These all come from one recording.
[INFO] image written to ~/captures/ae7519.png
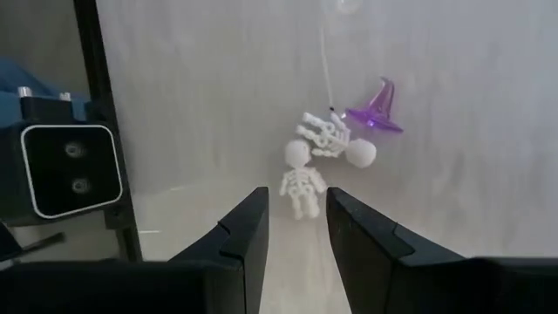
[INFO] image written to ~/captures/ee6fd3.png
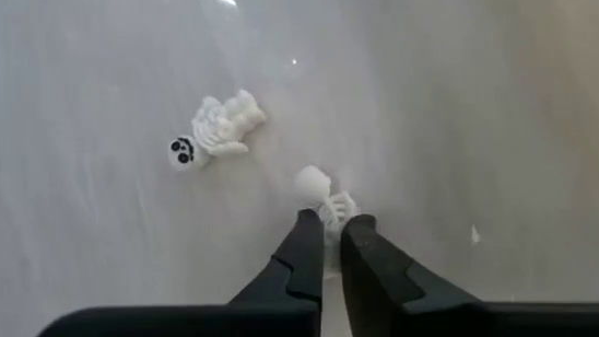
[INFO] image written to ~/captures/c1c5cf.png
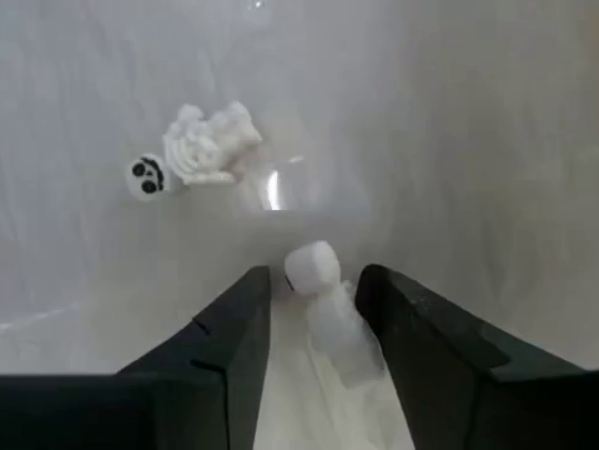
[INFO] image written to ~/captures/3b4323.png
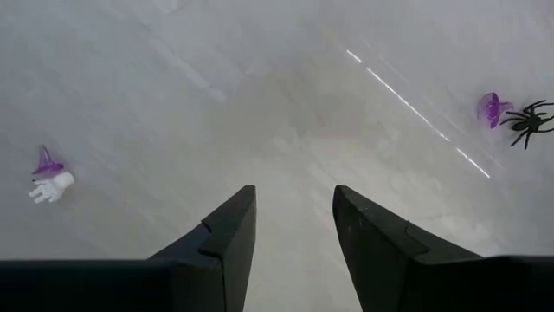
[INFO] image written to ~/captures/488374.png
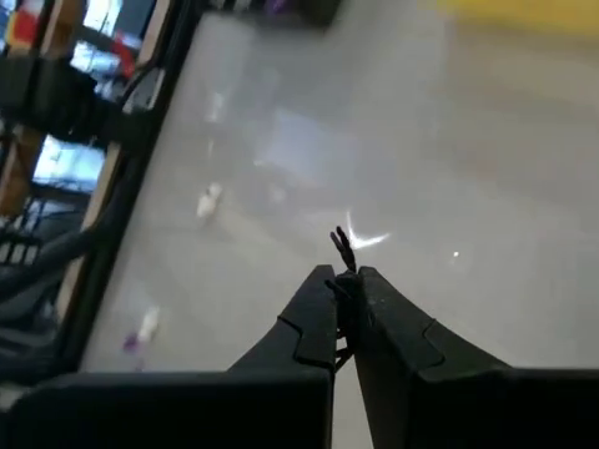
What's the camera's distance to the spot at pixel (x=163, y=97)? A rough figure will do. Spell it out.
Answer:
Fifty-three centimetres
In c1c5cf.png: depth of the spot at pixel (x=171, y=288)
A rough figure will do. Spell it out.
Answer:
Eleven centimetres
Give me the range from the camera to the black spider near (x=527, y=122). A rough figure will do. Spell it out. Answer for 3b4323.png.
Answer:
Nineteen centimetres
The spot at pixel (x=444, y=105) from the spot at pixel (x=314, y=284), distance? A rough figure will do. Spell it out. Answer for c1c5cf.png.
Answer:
Five centimetres
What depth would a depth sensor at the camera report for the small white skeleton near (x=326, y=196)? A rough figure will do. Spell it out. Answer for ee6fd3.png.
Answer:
Eleven centimetres
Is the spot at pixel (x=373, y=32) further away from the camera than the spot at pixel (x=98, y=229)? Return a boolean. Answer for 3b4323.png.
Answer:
False
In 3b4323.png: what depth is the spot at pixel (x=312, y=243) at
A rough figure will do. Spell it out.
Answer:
Twenty-three centimetres
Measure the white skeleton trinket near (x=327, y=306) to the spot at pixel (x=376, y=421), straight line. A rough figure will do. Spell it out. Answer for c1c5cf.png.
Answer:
Four centimetres
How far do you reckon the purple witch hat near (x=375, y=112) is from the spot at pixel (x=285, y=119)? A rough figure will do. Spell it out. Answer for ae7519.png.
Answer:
Four centimetres
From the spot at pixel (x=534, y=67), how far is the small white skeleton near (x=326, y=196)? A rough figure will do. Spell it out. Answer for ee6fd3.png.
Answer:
Seven centimetres
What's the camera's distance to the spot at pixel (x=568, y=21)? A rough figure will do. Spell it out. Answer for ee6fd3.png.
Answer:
Ten centimetres
